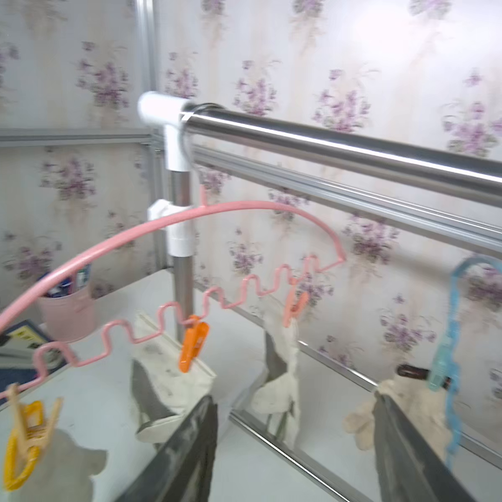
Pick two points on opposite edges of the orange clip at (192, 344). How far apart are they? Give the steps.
True size ≈ 6.1 cm
Endpoints: (184, 373), (199, 322)
Size in the image = sqrt((199 - 184)^2 + (373 - 322)^2) = 53 px
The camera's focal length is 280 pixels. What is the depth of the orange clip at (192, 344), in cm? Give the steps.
Depth = focal length * true size / size in the image = 280 * 6.1 / 53 = 32.2 cm
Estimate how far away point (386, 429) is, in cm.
8.7
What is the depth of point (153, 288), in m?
0.83
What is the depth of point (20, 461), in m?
0.23
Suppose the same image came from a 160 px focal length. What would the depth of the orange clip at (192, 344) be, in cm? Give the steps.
Depth = focal length * true size / size in the image = 160 * 6.1 / 53 = 18.4 cm
